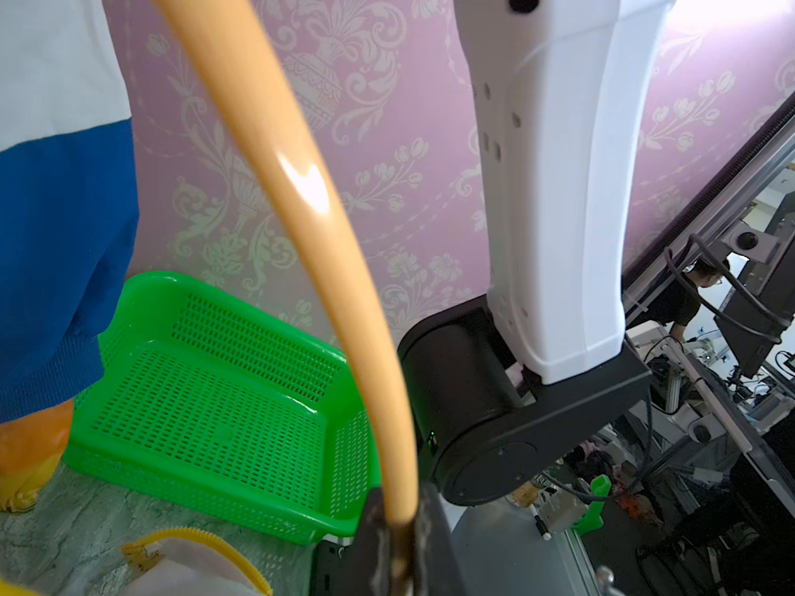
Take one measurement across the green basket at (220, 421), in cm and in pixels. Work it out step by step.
Actual span: about 24.7 cm
Opposite edges: (204, 512), (270, 316)
Span in the image = sqrt((270 - 204)^2 + (512 - 316)^2) = 207 px
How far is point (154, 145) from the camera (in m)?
0.521
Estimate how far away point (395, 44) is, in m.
0.494
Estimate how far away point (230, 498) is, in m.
0.426
